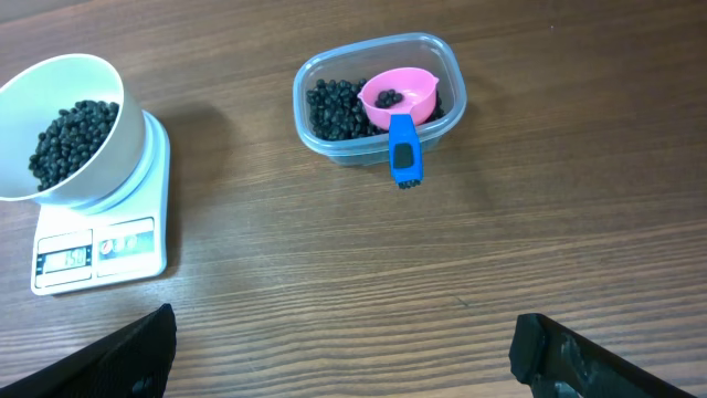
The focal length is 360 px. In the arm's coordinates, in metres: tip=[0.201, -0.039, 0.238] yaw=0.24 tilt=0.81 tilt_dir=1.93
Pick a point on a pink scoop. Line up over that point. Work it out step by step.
Pink scoop: pixel (411, 81)
Where the gripper would land: (384, 336)
Gap right in the image ≈ 0.036 m
Gap up in the image ≈ 0.250 m
Image right, in the arm's axes = (cos(yaw), sin(yaw)) = (cos(0.24), sin(0.24)) = (0.971, 0.238)
Image up, in the arm's axes = (-sin(yaw), cos(yaw)) = (-0.238, 0.971)
Move = gap right × image right + gap up × image up = 0.036 × (0.971, 0.238) + 0.250 × (-0.238, 0.971) = (-0.025, 0.251) m
Target = tip + move = (0.201, -0.039) + (-0.025, 0.251) = (0.176, 0.212) m
Length of the move = √((-0.025)² + 0.251²) = 0.252 m
Lined up to begin with (within 0.02 m)? 0.252 ≥ 0.02, so no
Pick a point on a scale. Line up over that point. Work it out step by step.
Scale: pixel (99, 239)
Where the gripper would land: (384, 336)
Gap right in the image ≈ -0.304 m
Gap up in the image ≈ 0.094 m
Image right, in the arm's axes = (cos(yaw), sin(yaw)) = (cos(0.24), sin(0.24)) = (0.971, 0.238)
Image up, in the arm's axes = (-sin(yaw), cos(yaw)) = (-0.238, 0.971)
Move = gap right × image right + gap up × image up = -0.304 × (0.971, 0.238) + 0.094 × (-0.238, 0.971) = (-0.318, 0.019) m
Target = tip + move = (0.201, -0.039) + (-0.318, 0.019) = (-0.117, -0.020) m
Length of the move = √((-0.318)² + 0.019²) = 0.319 m
Lined up to begin with (within 0.02 m)? 0.319 ≥ 0.02, so no
